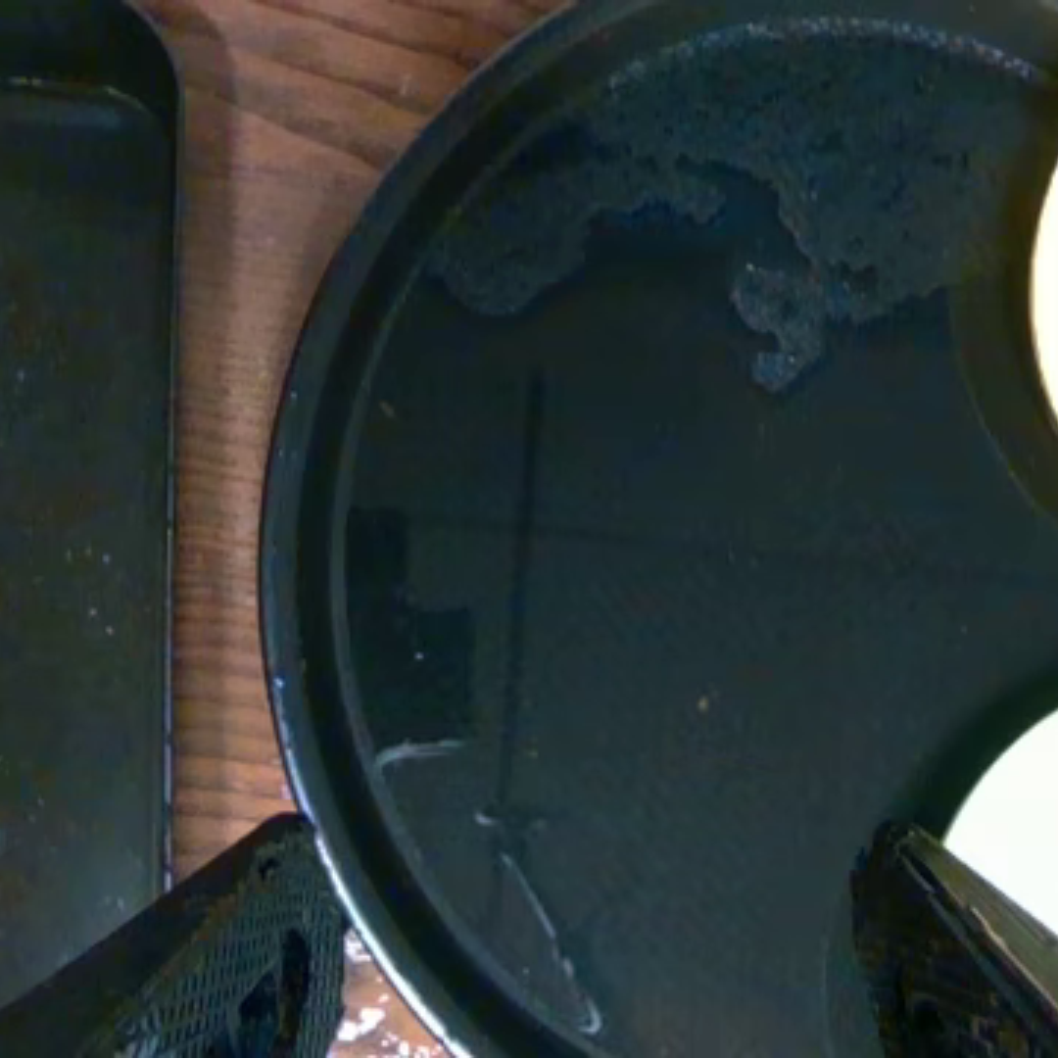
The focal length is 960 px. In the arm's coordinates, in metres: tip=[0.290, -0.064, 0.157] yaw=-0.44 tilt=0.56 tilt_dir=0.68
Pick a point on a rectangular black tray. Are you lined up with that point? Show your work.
Rectangular black tray: at (1, 354)
Spot straight below the gripper: (422, 683)
Error right in the picture ≈ -0.104 m
Error up in the picture ≈ 0.082 m
Picture right, in the arm's axes = (cos(yaw), sin(yaw)) = (cos(-0.44), sin(-0.44)) = (0.905, -0.426)
Picture up, in the arm's axes = (-sin(yaw), cos(yaw)) = (0.426, 0.905)
Move = error right × picture right + error up × picture up = -0.104 × (0.905, -0.426) + 0.082 × (0.426, 0.905) = (-0.059, 0.119) m
Target = tip + move = (0.290, -0.064) + (-0.059, 0.119) = (0.231, 0.055) m
Length of the move = √((-0.059)² + 0.119²) = 0.133 m
Lined up (within 0.02 m)? 0.133 ≥ 0.02, so no
